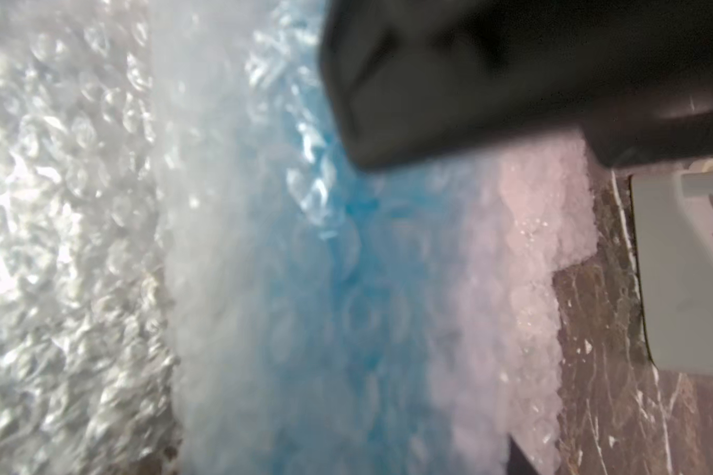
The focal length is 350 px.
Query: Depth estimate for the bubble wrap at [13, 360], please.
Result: Approx. 7.6 cm.
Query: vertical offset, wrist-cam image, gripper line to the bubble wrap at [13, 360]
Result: 2.6 cm up.
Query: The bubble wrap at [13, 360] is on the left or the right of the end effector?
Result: Left.
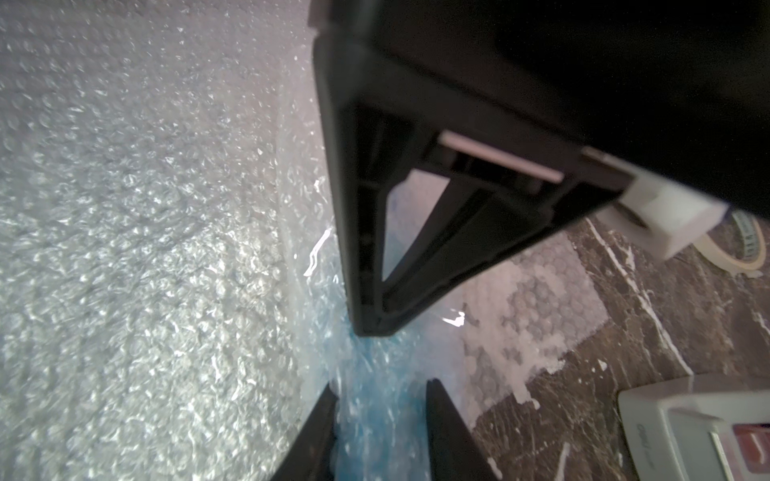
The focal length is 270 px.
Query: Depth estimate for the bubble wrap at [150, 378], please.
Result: Approx. 12.5 cm.
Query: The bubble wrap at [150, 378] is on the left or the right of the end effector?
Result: Left.
